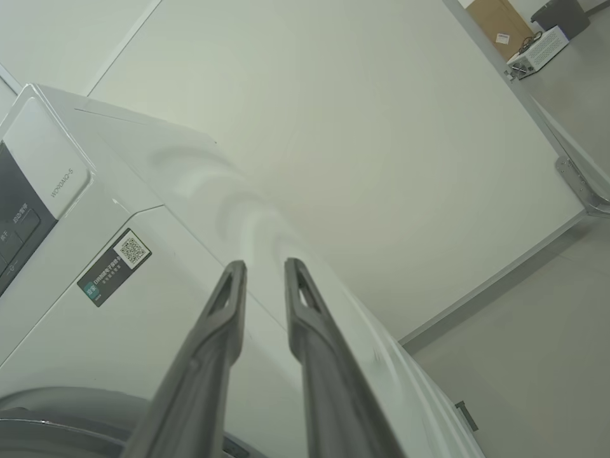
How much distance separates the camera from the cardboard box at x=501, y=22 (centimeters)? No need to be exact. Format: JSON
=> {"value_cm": 273}
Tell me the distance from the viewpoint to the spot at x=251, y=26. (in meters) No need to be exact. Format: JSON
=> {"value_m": 0.76}
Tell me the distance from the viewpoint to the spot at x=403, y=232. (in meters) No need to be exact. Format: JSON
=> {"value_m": 0.87}
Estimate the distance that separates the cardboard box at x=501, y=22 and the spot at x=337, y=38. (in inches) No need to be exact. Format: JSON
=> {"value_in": 110}
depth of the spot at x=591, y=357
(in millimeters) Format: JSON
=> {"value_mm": 657}
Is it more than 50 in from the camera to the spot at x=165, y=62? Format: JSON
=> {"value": false}
